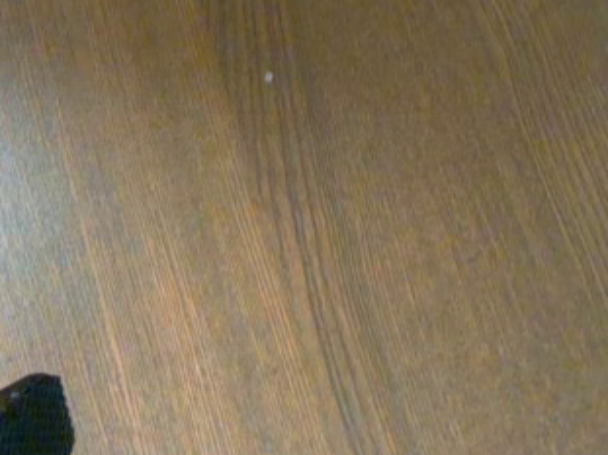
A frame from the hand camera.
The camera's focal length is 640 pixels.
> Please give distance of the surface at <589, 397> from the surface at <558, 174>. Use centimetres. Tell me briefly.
Looks like 13.5 cm.
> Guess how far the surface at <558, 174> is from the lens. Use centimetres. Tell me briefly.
Maybe 38.3 cm.
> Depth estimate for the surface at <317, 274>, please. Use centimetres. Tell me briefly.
The depth is 37.4 cm.
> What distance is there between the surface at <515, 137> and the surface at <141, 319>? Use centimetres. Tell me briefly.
I get 24.7 cm.
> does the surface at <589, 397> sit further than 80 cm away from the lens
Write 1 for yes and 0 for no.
0
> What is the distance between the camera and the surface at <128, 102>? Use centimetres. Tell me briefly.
That's 38.9 cm.
